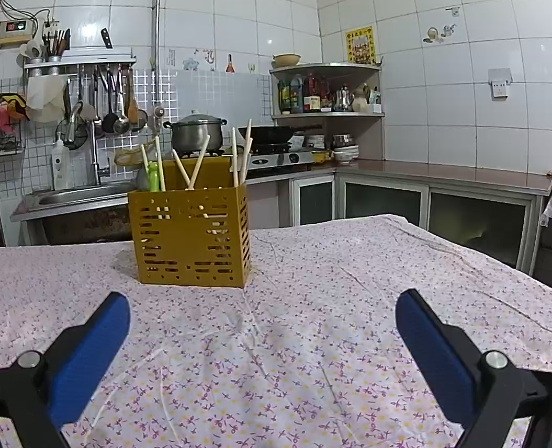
- From this vantage point, how far off is point (160,289)?
- 0.403 m
- Which lies at the greater depth: point (497,213) or point (356,358)?
- point (497,213)
- whether point (30,288) is farther from the viewer than point (348,217)
- no
- From where the camera sits, does point (67,2) lie nearer than point (378,392)?
- no
